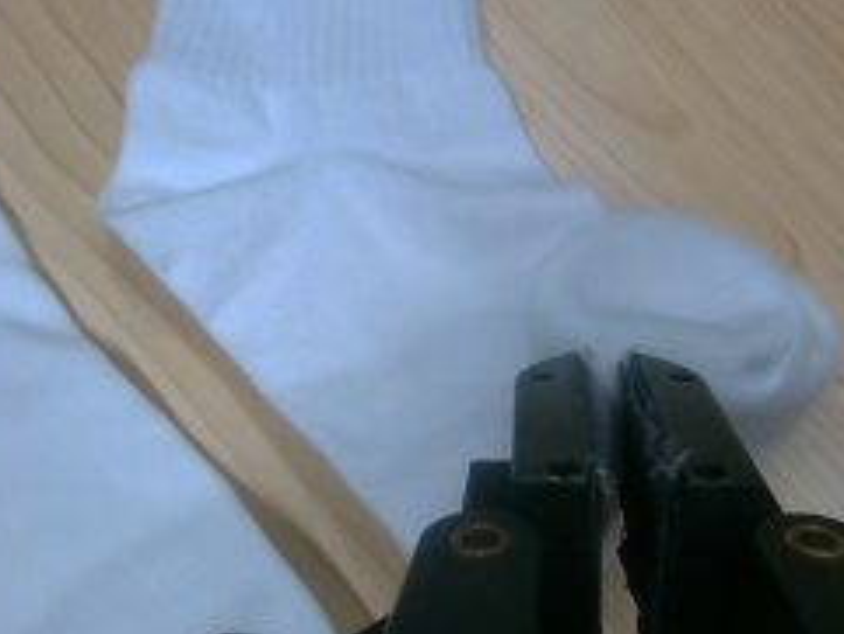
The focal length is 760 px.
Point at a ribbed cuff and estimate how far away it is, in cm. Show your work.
Position in the image: (274, 29)
Edge pixels: (159, 28), (478, 28)
Apparent size = 478 - 159 = 319 px
True size ≈ 7.2 cm
Depth = focal length × true size / apparent size = 760 × 7.2 / 319 = 17.2 cm
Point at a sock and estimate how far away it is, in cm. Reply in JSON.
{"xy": [26, 548], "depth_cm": 14.1}
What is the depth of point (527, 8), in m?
0.180
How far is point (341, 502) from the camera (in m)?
0.151
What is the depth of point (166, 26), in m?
0.170
